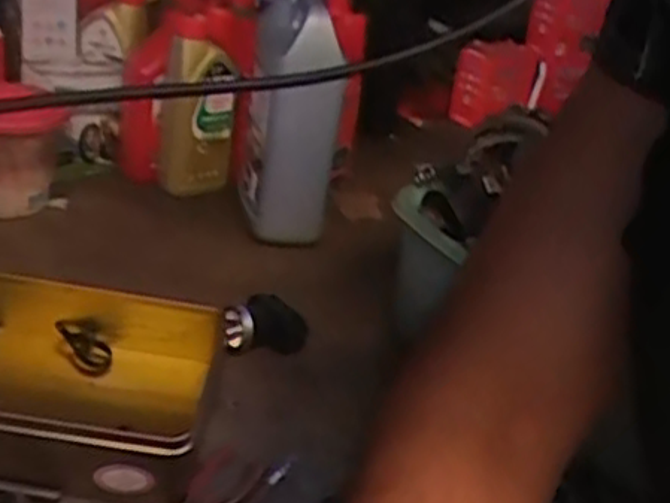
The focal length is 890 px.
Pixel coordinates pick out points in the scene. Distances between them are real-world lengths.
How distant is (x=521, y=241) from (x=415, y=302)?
25.51 inches

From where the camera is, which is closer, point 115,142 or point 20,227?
point 20,227

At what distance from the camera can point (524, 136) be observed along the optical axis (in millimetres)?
858

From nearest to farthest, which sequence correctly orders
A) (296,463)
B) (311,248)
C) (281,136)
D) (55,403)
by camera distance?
(296,463)
(55,403)
(281,136)
(311,248)

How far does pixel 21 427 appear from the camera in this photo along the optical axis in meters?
0.67

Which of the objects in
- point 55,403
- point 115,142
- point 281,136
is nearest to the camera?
point 55,403

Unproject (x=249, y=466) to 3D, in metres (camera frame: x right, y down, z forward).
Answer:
(-0.072, 0.183, 0.755)

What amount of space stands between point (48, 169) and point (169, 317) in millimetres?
517

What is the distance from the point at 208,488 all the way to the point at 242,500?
0.100 ft

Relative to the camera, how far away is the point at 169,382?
916 mm

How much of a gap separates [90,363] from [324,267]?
47.2cm

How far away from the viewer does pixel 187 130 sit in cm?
129.2

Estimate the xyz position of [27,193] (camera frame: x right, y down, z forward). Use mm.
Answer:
(-444, -84, 1275)

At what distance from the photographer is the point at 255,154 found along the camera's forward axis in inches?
46.74

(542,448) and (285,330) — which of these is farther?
(285,330)

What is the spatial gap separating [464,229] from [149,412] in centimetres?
37.5

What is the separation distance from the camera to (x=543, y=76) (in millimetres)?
1872

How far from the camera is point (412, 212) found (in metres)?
0.91

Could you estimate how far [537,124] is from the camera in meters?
0.90

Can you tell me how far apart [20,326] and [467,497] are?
0.69 m

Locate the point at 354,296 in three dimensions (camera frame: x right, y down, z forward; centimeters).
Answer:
(2.9, 6.7, 132.4)

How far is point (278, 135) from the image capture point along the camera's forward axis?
1.14 meters

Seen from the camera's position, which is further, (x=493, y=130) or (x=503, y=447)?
(x=493, y=130)
